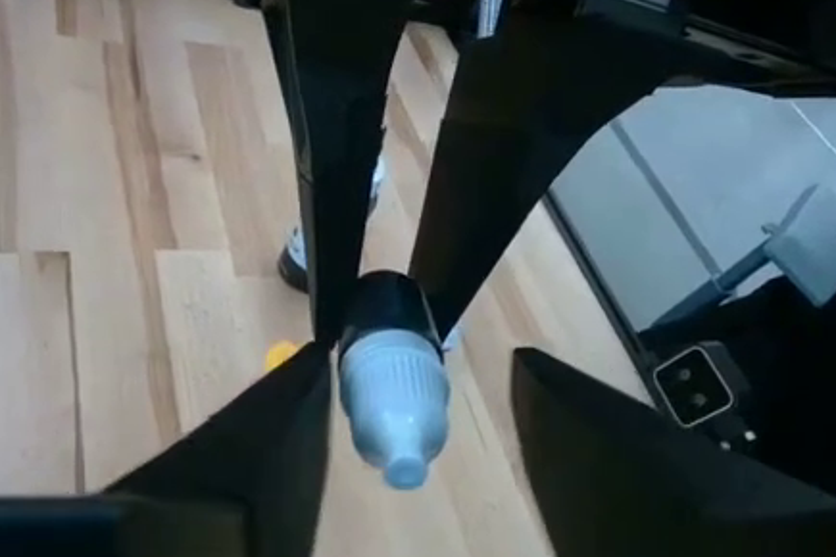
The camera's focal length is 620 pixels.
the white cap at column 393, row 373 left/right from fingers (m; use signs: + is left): 0.006
